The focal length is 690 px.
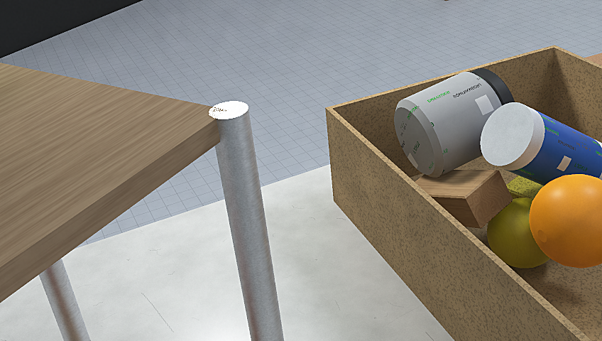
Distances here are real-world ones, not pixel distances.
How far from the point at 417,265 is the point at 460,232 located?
10.2 cm

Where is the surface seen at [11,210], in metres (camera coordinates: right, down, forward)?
(-0.119, 0.016, 0.282)

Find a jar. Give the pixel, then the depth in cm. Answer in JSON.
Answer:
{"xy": [449, 120], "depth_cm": 65.5}

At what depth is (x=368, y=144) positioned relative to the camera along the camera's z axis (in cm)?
65.7

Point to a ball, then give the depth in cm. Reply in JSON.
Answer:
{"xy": [515, 236], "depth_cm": 62.4}

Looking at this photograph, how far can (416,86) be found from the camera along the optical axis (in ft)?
2.497

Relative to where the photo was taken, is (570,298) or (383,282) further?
(383,282)

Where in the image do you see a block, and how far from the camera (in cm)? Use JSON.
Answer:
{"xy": [468, 195], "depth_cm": 62.1}

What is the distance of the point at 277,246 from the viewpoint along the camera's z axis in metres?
0.733

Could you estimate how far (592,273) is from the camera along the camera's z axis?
64.4cm

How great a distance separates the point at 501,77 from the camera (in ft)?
2.631

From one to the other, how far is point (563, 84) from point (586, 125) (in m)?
0.056

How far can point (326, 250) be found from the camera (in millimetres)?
719

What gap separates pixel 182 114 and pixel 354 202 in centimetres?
41.0

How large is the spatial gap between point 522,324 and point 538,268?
0.191 m

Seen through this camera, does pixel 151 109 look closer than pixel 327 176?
Yes

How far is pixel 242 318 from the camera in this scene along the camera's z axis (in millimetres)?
643

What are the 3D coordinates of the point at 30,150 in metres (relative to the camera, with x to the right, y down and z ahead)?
(-0.128, -0.010, 0.327)

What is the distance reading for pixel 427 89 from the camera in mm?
689

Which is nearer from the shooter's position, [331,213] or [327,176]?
[331,213]
